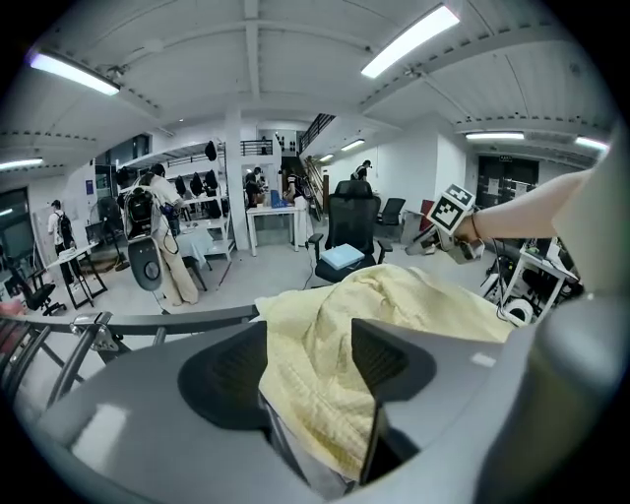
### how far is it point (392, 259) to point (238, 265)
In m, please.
2.46

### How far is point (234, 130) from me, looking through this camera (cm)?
200

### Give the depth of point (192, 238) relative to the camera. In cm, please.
134

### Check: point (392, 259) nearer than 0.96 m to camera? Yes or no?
No.

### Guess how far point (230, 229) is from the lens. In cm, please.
266

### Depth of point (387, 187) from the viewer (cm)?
359

